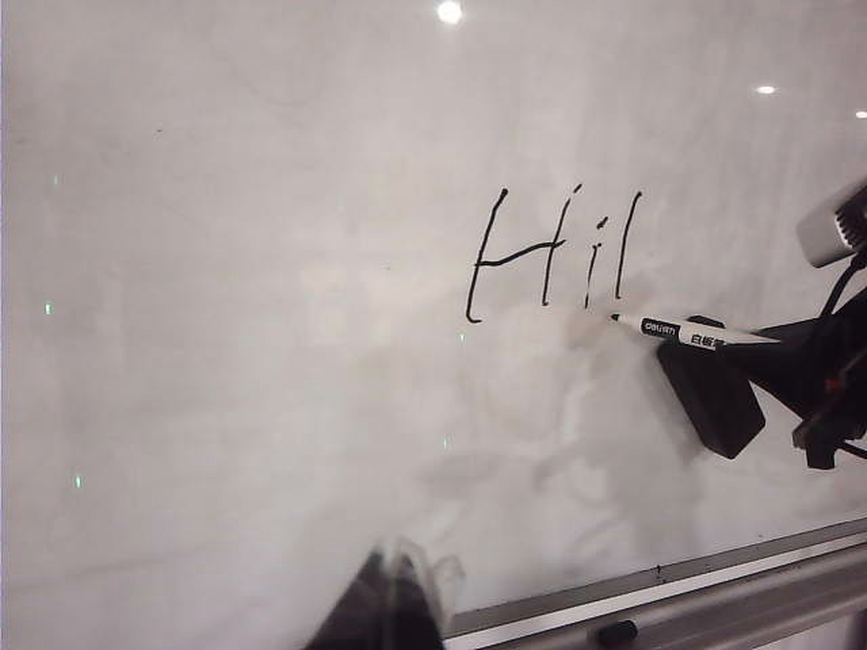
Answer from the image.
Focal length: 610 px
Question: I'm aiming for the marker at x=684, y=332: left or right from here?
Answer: right

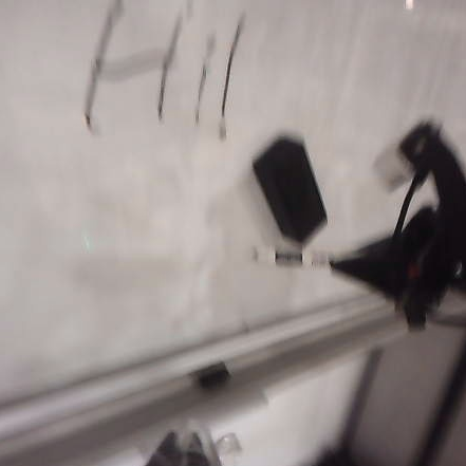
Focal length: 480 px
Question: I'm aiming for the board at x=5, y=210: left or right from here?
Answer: left

